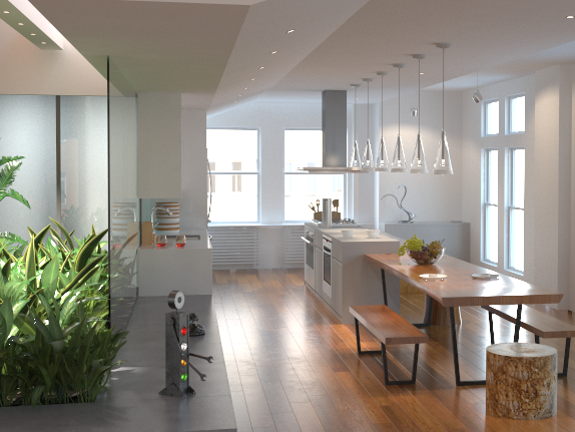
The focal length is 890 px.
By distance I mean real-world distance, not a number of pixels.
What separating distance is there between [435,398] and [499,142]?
6367mm

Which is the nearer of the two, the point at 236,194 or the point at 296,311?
the point at 296,311

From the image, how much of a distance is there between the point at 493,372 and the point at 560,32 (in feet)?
7.73

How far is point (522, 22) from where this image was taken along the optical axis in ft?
18.2

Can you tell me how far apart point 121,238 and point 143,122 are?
2.17 metres

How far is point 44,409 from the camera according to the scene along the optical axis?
467cm

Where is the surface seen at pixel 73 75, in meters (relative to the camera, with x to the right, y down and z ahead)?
(-2.07, -1.37, 8.86)

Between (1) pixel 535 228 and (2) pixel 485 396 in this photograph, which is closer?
(2) pixel 485 396

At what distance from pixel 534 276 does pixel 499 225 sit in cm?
164

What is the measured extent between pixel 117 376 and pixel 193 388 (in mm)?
568

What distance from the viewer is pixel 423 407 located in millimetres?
5879

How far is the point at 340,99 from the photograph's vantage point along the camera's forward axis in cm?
1103

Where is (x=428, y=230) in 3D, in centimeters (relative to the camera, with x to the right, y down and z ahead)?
(208, 21, 1300)

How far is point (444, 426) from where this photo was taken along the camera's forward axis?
17.9 feet

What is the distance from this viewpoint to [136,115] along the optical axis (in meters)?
8.39

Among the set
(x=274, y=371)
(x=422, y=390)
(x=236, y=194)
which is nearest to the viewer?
(x=422, y=390)

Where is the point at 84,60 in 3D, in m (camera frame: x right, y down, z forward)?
(-1.97, -1.52, 8.86)

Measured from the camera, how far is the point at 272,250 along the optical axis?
13.7 m

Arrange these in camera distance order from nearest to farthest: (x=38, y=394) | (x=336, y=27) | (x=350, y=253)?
1. (x=38, y=394)
2. (x=336, y=27)
3. (x=350, y=253)

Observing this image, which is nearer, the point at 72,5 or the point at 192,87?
the point at 72,5

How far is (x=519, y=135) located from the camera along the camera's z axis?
1102 cm

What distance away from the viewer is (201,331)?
656cm

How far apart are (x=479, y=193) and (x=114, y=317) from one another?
309 inches
